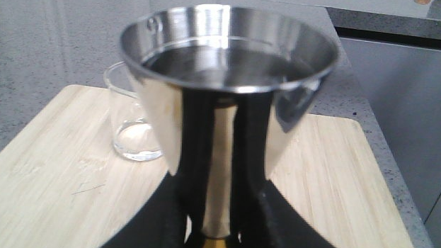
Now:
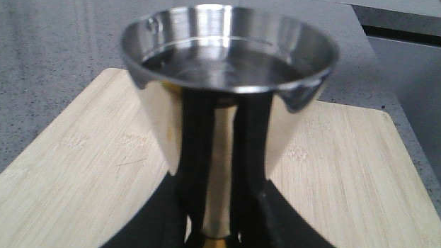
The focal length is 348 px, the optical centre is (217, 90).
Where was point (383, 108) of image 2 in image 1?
[354, 114]
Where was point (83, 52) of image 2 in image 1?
[47, 67]
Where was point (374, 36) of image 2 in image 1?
[347, 37]
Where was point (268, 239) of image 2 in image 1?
on the gripper
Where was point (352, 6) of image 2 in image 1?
[326, 9]
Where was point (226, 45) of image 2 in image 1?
moved
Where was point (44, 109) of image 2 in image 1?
[0, 132]
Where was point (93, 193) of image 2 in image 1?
[43, 227]
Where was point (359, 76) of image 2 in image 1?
[332, 81]
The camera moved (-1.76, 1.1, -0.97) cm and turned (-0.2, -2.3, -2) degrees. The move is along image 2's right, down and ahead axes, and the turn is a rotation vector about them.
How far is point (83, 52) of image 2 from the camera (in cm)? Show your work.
In image 1: (47, 67)
Lens distortion: small
Corrected for the turn = (47, 67) rotated by (0.2, 2.3, 2) degrees = (65, 61)
Disparity in x = 65 − 83 = -18 px
Pixels from centre = 65 − 217 = -152 px
Depth = (focal length × move right − pixels from centre × move ahead) ÷ disparity = (348 × (-1.76) − (-152) × (-0.97)) ÷ (-18) = (-612.48 − 147.44) ÷ (-18) = -759.92 ÷ (-18) = 42.2 cm
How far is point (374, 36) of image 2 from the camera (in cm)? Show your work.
In image 1: (347, 37)
Lens distortion: small
Corrected for the turn = (347, 37) rotated by (0.2, 2.3, 2) degrees = (365, 40)
Disparity in x = 365 − 374 = -9 px, too small to triangulate
Estimated depth ≈ 75.1 cm
